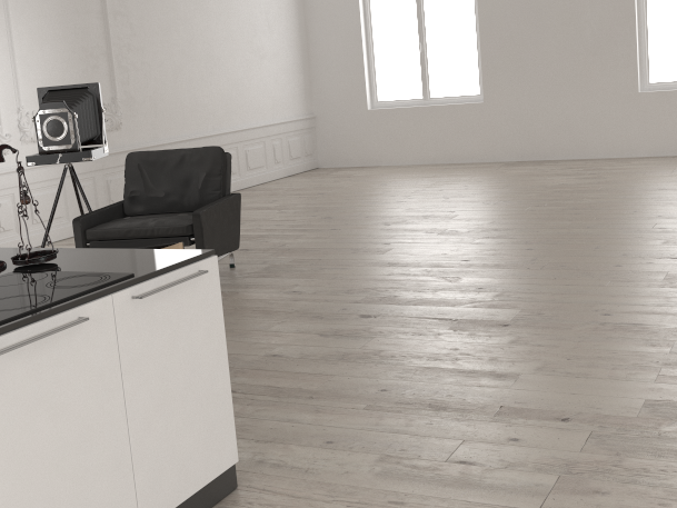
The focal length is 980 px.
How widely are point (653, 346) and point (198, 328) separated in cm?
252

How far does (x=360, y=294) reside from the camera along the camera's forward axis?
646 cm

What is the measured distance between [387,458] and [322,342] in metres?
1.67

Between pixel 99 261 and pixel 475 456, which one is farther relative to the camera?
pixel 475 456

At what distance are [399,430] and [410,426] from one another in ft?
0.20

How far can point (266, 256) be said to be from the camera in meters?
8.05

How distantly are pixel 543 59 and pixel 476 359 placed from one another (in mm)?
8869

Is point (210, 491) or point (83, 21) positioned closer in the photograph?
point (210, 491)

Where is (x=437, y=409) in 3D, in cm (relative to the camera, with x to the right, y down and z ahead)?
(42, 66, 424)

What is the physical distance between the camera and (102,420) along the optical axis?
9.58 ft

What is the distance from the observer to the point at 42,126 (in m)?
7.37

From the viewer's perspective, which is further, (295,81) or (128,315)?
(295,81)

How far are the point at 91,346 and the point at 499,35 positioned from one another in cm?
1113

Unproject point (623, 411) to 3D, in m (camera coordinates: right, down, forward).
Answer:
(1.15, 0.64, 4.04)

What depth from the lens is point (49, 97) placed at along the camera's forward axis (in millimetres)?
7704

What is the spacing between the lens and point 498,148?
1346 cm

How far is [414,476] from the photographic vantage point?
359 centimetres

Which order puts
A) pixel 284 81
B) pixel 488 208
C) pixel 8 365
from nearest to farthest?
pixel 8 365, pixel 488 208, pixel 284 81

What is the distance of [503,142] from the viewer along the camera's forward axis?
13.4m

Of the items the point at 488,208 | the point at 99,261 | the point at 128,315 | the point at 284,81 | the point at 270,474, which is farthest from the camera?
the point at 284,81

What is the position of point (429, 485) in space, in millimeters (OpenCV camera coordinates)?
(320, 813, 3506)

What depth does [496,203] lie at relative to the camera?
977 cm

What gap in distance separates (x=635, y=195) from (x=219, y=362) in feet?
23.0
